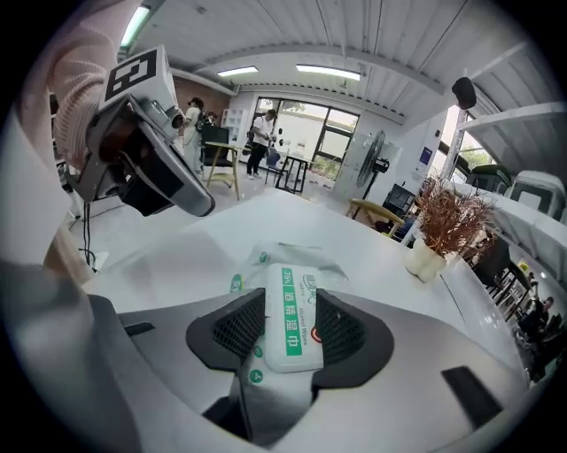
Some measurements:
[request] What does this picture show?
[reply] A black gripper holds a white and green package over a white table in a bright room, with another gripper device at the left and people in the background.
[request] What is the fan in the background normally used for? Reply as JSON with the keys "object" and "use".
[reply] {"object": "fan", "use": "moving air to cool people or a room"}
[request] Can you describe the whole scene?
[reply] A wide-angle view looks across a white table, where black gripper jaws hold a white package with green markings. A second handheld device with a black and white square marker is at the left, and a white vase of reddish-brown branches stands at the right. Behind the table are people, chairs, a fan and large glass doors under a white ceiling with bright lights.
[request] Nearer to camera: point 326,157, or point 249,235?
[reply] point 249,235
[request] I want to know how far point 399,145 is from the camera. I need it in cm.
[reply] approximately 265.6 cm
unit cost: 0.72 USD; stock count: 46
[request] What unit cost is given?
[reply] The unit cost given is 0.72 USD.
[request] Depth to the point at 291,326, please. I need it in cm.
[reply] approximately 8.9 cm
